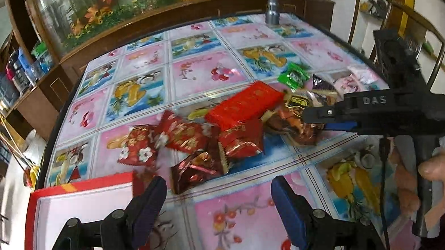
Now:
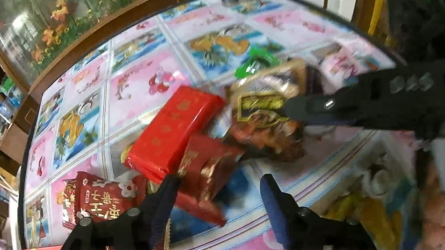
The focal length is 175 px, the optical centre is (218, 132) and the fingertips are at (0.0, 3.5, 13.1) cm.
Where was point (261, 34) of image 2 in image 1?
[296, 55]
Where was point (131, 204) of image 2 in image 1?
[207, 141]
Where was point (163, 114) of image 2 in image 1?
[240, 94]
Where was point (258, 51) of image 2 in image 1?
[294, 66]
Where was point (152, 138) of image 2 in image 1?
[231, 106]
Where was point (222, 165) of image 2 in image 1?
[268, 130]
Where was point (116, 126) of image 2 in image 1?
[183, 96]
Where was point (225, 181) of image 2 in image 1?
[268, 140]
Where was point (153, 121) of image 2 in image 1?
[231, 97]
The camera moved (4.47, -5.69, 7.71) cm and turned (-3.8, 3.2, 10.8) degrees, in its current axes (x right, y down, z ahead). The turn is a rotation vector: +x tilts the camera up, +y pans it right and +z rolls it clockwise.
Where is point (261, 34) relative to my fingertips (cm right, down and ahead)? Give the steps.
In image 1: (296, 55)
Lens distortion: too large to triangulate
Depth ≈ 24.8 cm
Right of the camera ≈ 7.1 cm
Down from the camera ≈ -16.0 cm
From the fingertips = (right, down, depth) − fingertips = (7.1, -16.0, 24.8) − (0.0, 3.5, 13.1) = (7.1, -19.5, 11.7) cm
Between the fingers? no
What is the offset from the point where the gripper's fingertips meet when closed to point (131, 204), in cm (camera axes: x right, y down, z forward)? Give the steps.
In image 1: (207, 141)
Lens distortion: too large to triangulate
Depth ≈ 12.6 cm
Right of the camera ≈ -7.4 cm
Down from the camera ≈ 6.1 cm
From the fingertips = (right, down, depth) − fingertips = (-7.4, 6.1, 12.6) − (0.0, 3.5, 13.1) = (-7.4, 2.6, -0.5) cm
Between the fingers? no
